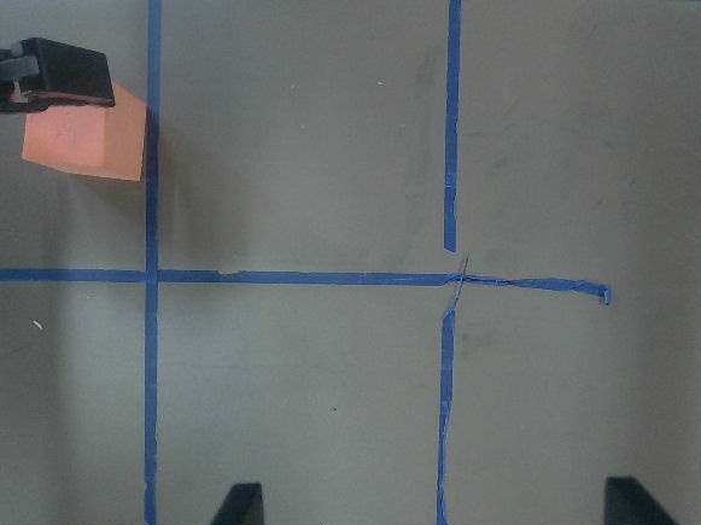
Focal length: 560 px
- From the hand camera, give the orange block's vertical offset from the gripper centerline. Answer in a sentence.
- In tool coordinates, the vertical delta from the gripper's pointing axis to the orange block is 0.135m up.
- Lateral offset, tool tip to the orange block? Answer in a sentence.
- To line the gripper up with the orange block, it needs to move 0.219m left.
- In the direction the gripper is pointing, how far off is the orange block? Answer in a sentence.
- For the fingertips to be even with the orange block, the arm must advance 0.253m.
